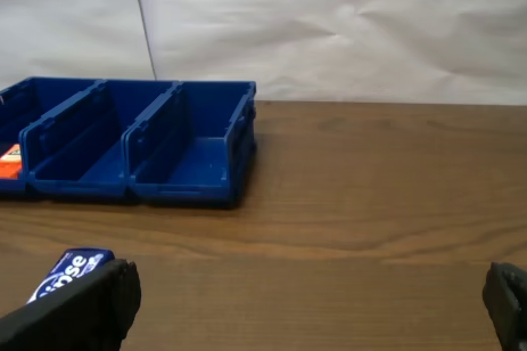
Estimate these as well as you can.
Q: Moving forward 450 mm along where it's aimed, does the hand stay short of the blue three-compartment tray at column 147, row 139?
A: No
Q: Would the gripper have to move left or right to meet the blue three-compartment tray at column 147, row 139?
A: Left
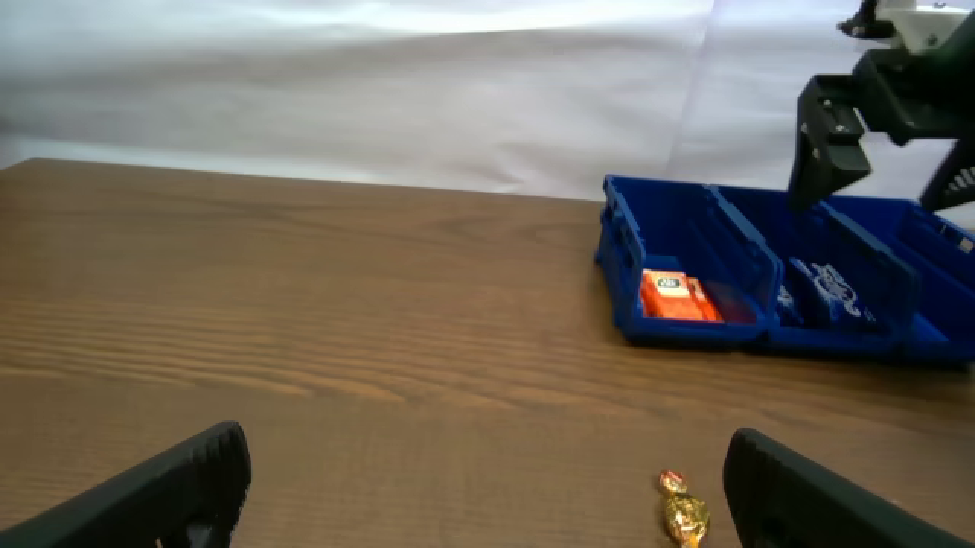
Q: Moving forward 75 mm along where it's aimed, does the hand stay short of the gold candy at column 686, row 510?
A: Yes
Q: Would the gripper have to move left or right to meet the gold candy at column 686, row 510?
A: Right
